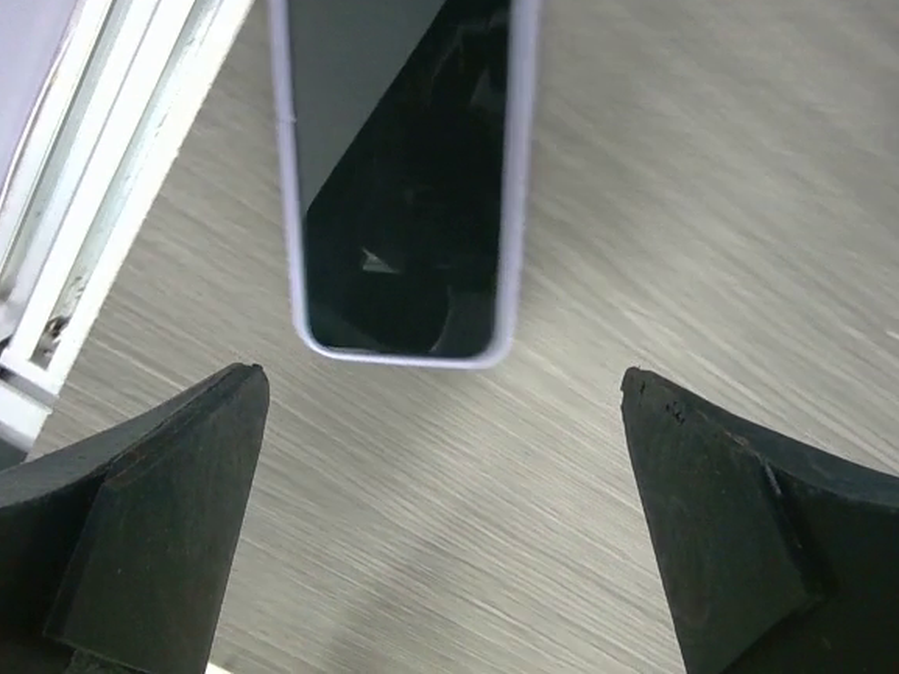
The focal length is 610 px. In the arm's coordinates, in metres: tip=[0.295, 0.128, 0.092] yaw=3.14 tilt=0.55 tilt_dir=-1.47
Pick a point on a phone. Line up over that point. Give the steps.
Phone: pixel (405, 27)
Going straight down, the gripper lands at: (458, 294)
Offset right in the picture ≈ -0.015 m
Offset up in the picture ≈ 0.085 m
Picture right, in the arm's axes = (cos(yaw), sin(yaw)) = (cos(3.14), sin(3.14)) = (-1.000, 0.002)
Picture up, in the arm's axes = (-sin(yaw), cos(yaw)) = (-0.002, -1.000)
Move = offset right · picture right + offset up · picture up = -0.015 · (-1.000, 0.002) + 0.085 · (-0.002, -1.000) = (0.015, -0.085) m
Goal = tip + move = (0.295, 0.128) + (0.015, -0.085) = (0.310, 0.043) m
Distance to move = √(0.015² + (-0.085)²) = 0.086 m
Lined up before the move (within 0.02 m)? 0.086 ≥ 0.02, so no
